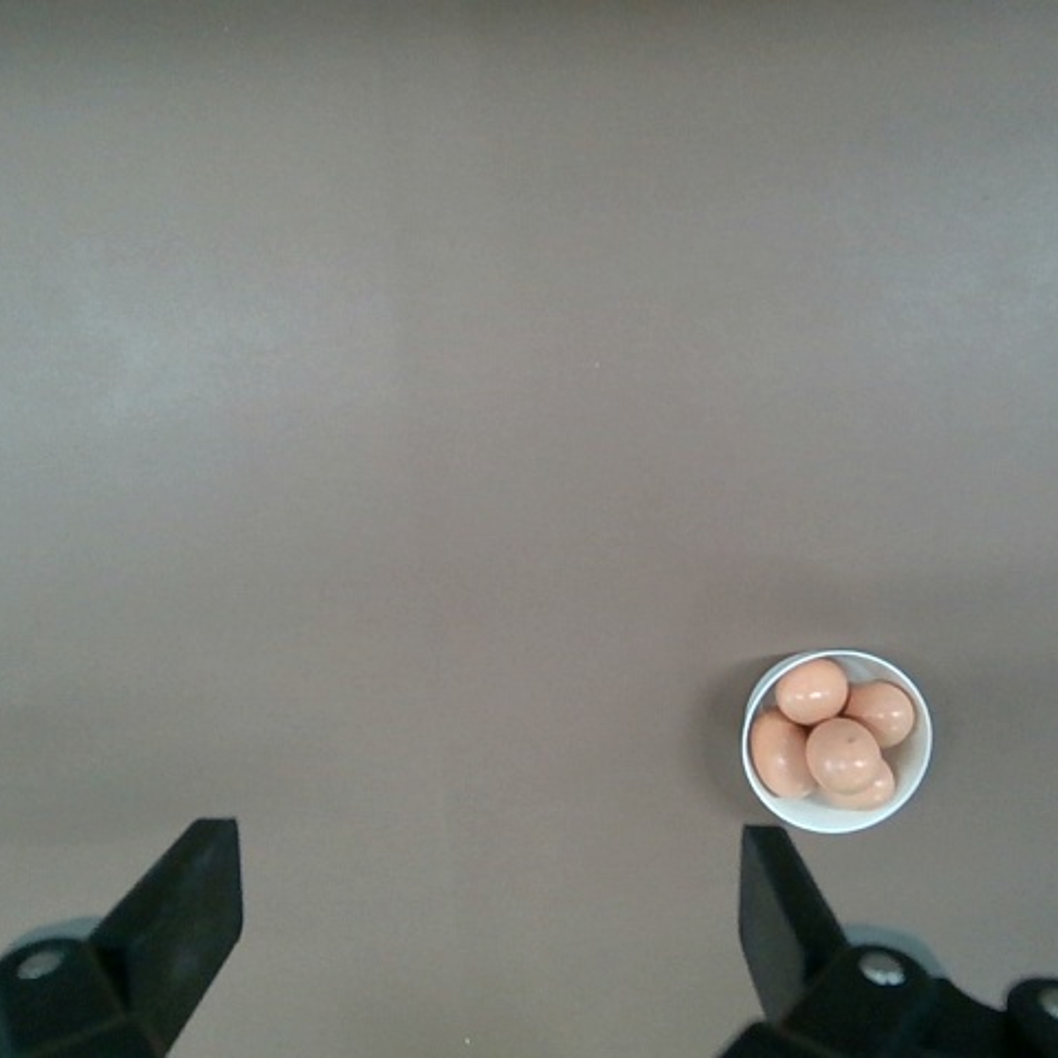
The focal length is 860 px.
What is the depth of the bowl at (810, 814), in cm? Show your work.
True span ≈ 11.3 cm
Opposite edges: (836, 651), (836, 832)
Apparent span = 832 - 651 = 181 px
Distance from the camera = focal length * true span / apparent span = 860 * 11.3 / 181 = 53.7 cm
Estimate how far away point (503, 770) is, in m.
0.58
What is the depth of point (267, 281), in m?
0.54
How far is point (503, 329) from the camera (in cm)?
54.4
